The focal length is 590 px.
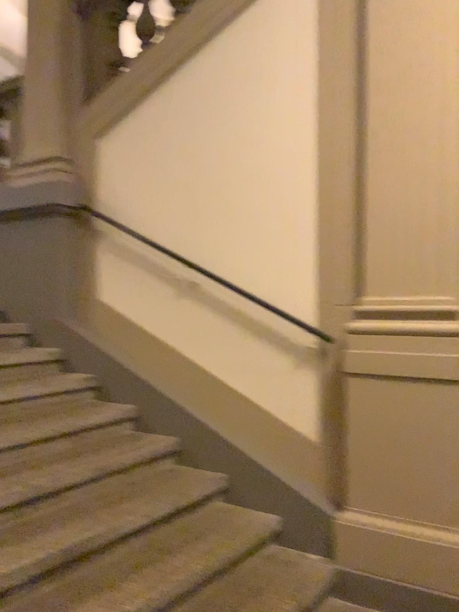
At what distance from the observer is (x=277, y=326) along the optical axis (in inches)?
124

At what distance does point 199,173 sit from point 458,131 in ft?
4.76

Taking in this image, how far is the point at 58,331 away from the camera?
3890 mm

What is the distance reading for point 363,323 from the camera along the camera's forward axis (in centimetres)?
270

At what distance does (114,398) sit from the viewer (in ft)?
11.6

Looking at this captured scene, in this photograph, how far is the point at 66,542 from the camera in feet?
7.64

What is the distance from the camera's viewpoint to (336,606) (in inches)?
101

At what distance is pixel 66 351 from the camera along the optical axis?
3774 millimetres

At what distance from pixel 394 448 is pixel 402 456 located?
0.05 m

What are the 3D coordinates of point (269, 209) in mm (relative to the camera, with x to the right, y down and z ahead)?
(214, -515, 3161)

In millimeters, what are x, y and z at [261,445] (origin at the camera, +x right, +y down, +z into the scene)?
(167, 739, 3127)

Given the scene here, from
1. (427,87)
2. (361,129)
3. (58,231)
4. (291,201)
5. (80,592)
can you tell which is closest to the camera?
(80,592)

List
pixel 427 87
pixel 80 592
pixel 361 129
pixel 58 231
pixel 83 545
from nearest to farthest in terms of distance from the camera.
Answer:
pixel 80 592
pixel 83 545
pixel 427 87
pixel 361 129
pixel 58 231

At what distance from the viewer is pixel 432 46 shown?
2583 mm

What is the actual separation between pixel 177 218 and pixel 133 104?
83 centimetres

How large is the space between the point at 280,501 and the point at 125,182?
2.15 metres

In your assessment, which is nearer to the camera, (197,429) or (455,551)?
(455,551)

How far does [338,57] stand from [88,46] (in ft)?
6.24

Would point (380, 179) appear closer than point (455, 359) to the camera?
No

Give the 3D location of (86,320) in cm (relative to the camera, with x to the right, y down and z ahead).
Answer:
(-93, 10, 385)

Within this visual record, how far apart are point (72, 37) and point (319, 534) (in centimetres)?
347

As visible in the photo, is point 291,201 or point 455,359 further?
point 291,201

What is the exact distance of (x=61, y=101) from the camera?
4012 millimetres
